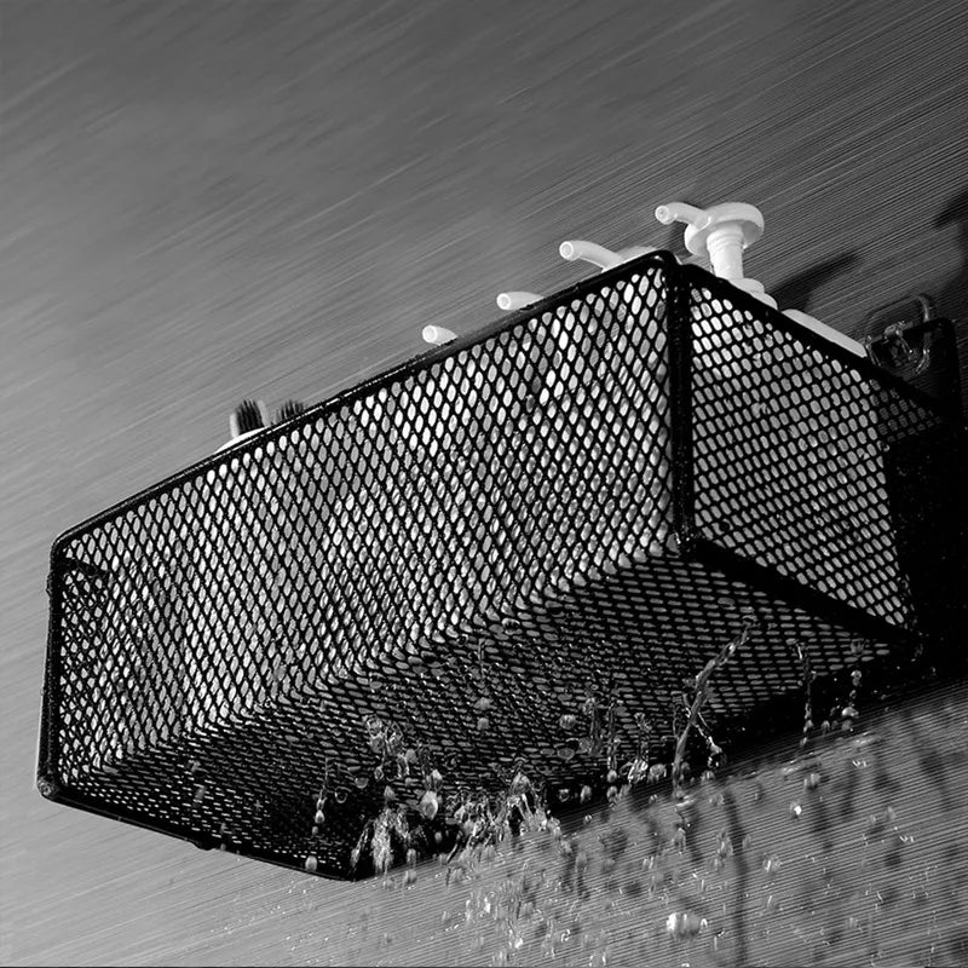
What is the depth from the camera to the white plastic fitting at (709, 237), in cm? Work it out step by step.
Opposite edges: (654, 217), (763, 218)
Real size parallel to the image plane ≈ 4.5 cm
Size in pixels = √((763 − 654)² + (218 − 217)²) = 109 px
Focal length ≈ 3420 px
Depth = focal length × real size / size in pixels = 3420 × 4.5 / 109 = 141.2 cm
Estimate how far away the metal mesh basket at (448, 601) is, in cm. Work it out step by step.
Opposite edges: (40, 753), (965, 415)
Real size parallel to the image plane ≈ 38.9 cm
Size in pixels = √((965 − 40)² + (753 − 415)²) = 985 px
Depth = focal length × real size / size in pixels = 3420 × 38.9 / 985 = 135.1 cm
